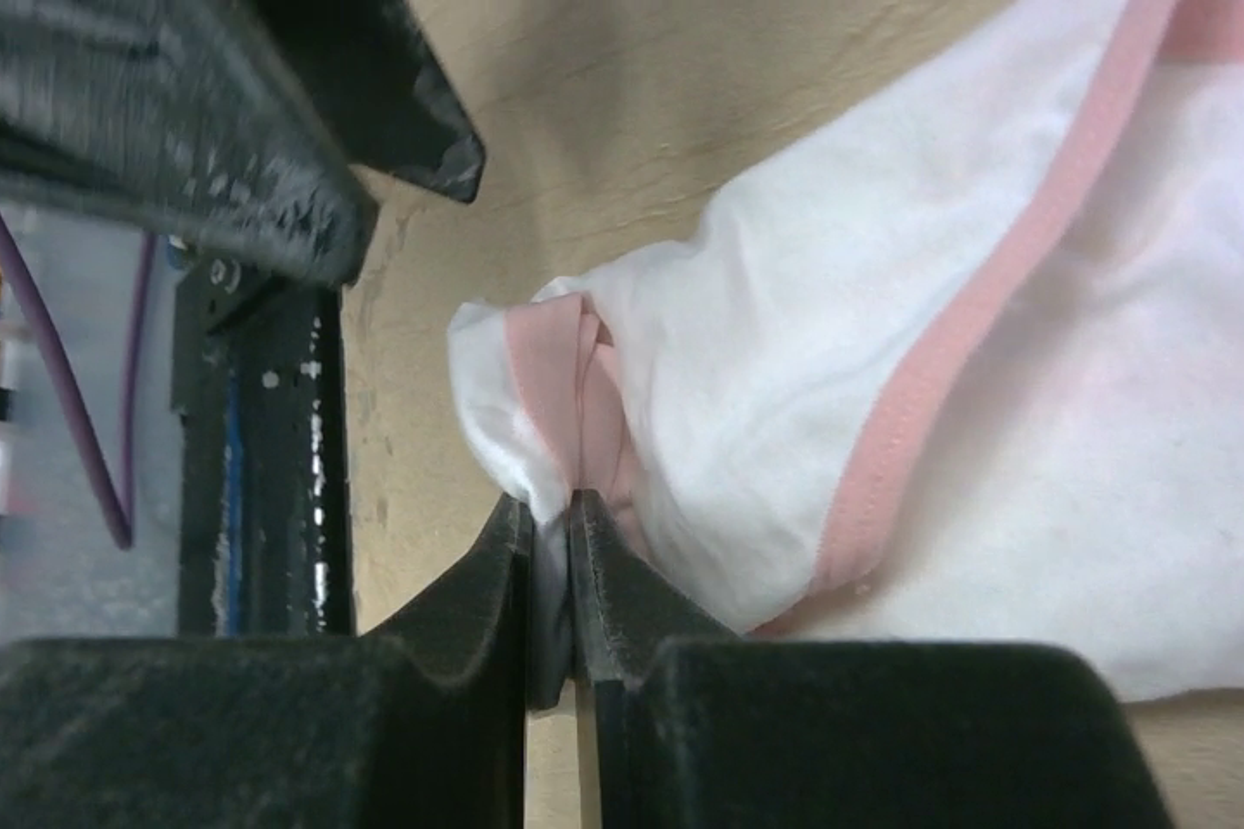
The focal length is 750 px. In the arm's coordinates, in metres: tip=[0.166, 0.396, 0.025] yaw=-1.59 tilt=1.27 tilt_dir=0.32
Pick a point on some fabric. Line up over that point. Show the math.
Fabric: pixel (906, 398)
Spot straight below the gripper: (590, 507)
Gap right in the image ≈ 0.071 m
Gap up in the image ≈ 0.007 m
Image right, in the arm's axes = (cos(yaw), sin(yaw)) = (cos(-1.59), sin(-1.59)) = (-0.019, -1.000)
Image up, in the arm's axes = (-sin(yaw), cos(yaw)) = (1.000, -0.019)
Move = gap right * image right + gap up * image up = 0.071 * (-0.019, -1.000) + 0.007 * (1.000, -0.019) = (0.006, -0.071) m
Target = tip + move = (0.166, 0.396) + (0.006, -0.071) = (0.172, 0.325) m
Length of the move = sqrt(0.006^2 + (-0.071)^2) = 0.071 m
Lined up before the move (within 0.02 m)? 0.071 >= 0.02, so no
